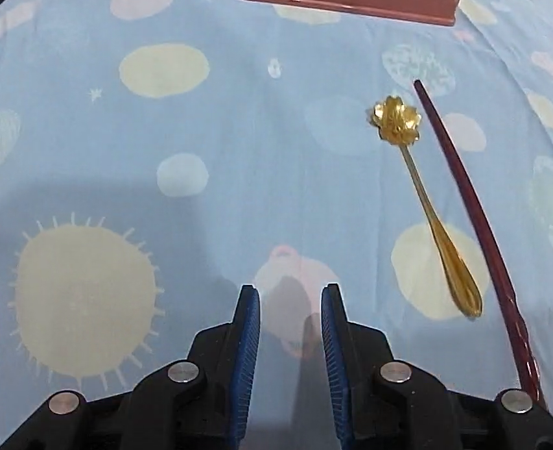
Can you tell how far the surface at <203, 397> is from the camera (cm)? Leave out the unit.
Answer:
7.8
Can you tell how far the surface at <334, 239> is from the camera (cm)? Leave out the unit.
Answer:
16.3
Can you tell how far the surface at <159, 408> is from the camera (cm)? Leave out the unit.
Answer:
7.0
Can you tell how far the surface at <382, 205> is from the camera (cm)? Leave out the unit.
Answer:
17.4
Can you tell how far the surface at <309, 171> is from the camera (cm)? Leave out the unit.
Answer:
18.0
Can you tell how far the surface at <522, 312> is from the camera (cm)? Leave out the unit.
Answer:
14.9
